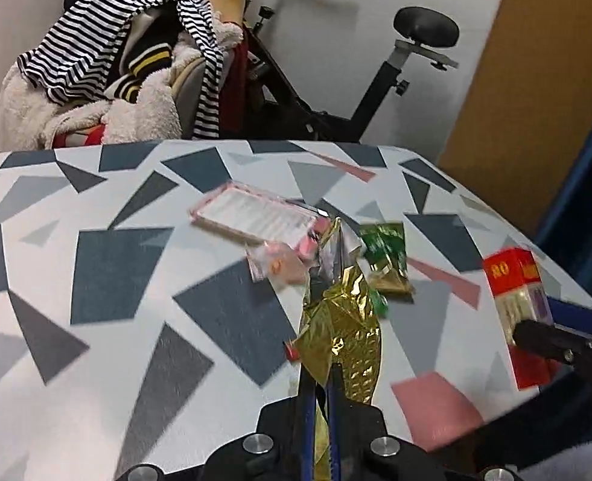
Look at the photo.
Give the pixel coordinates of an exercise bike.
column 382, row 75
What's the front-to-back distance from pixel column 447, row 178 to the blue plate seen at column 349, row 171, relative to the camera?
I can't find the blue plate in this picture.
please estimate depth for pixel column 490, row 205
80.4 cm
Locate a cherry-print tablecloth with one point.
No cherry-print tablecloth in view, so I can't say.
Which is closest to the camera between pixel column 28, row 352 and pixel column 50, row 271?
pixel column 28, row 352
